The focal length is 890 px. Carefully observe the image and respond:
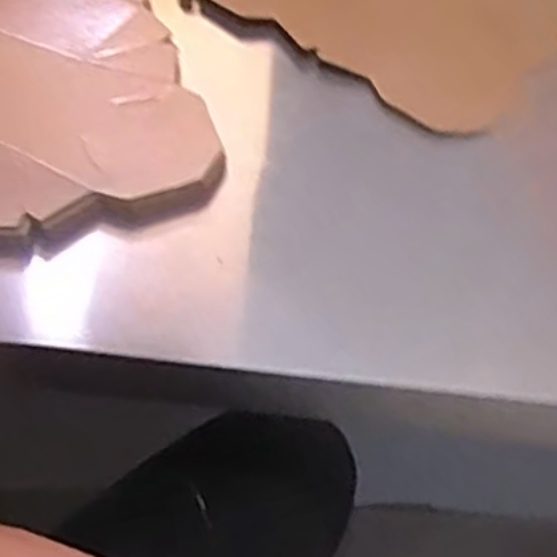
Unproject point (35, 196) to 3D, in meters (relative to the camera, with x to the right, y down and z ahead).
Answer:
(-0.143, -0.048, 0.512)

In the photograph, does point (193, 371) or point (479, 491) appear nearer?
point (193, 371)

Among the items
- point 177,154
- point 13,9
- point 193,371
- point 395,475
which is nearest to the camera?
point 193,371

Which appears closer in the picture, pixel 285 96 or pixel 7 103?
pixel 7 103

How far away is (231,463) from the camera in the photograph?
2.280 feet

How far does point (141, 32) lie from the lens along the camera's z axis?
59.6 centimetres

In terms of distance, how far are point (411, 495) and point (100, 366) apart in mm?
658

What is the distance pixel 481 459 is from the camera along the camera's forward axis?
40.46 inches

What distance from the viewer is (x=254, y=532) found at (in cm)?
70.1

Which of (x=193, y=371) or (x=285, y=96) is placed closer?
(x=193, y=371)

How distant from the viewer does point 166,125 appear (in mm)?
549

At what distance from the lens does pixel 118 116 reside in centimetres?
55.3

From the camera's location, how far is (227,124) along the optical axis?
63.6 centimetres

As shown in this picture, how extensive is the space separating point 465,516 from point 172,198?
0.70m

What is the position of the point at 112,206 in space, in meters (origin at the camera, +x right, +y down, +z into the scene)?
(-0.098, -0.043, 0.520)

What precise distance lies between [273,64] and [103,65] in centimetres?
12.1

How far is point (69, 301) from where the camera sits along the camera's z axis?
49.7 cm

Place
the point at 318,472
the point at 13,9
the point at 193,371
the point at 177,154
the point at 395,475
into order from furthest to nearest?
1. the point at 395,475
2. the point at 318,472
3. the point at 13,9
4. the point at 177,154
5. the point at 193,371

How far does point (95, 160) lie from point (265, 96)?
0.511 feet

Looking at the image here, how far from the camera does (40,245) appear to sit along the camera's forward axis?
20.01 inches

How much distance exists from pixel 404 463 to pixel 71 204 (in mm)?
620

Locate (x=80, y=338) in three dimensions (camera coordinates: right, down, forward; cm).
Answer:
(-10.9, 3.3, 48.1)

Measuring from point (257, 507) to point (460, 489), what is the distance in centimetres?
42.4
